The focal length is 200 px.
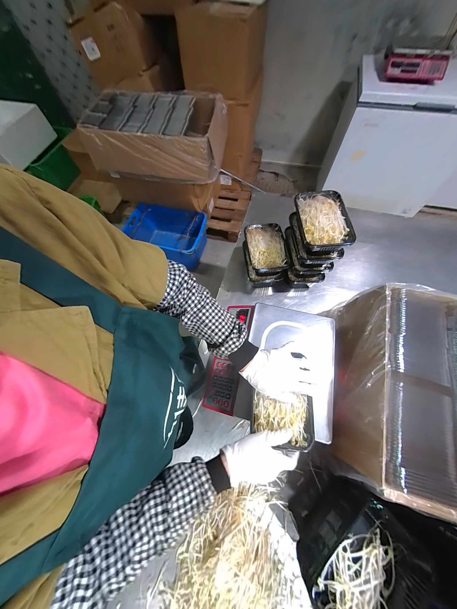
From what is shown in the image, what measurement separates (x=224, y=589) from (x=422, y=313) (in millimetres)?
702

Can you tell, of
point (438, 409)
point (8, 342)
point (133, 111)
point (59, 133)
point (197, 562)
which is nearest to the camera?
point (8, 342)

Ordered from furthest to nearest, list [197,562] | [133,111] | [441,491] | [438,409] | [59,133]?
[59,133], [133,111], [197,562], [438,409], [441,491]

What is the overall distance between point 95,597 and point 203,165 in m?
1.372

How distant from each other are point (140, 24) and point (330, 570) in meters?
2.186

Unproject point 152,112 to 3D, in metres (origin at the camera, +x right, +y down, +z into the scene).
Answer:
(-0.415, -1.050, 1.087)

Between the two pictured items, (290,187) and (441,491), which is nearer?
(441,491)

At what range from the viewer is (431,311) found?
445 mm

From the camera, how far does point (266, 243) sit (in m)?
0.614

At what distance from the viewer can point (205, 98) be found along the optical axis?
3.519 feet

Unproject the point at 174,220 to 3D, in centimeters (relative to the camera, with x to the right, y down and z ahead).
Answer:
(-43.6, -67.5, 160.0)

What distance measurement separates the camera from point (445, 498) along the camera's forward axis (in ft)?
1.050

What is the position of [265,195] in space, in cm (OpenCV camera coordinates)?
(16.9, -49.7, 90.8)

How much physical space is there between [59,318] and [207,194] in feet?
4.648

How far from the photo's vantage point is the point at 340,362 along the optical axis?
54.1cm

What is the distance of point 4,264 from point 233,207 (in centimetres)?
180.6

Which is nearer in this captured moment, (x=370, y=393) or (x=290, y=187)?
(x=370, y=393)

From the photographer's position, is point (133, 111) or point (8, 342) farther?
point (133, 111)

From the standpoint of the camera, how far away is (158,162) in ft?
3.629

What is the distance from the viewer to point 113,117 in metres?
1.084

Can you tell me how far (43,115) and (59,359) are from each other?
8.272 feet

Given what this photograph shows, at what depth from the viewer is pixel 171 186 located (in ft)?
3.975

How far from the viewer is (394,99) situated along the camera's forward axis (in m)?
1.090
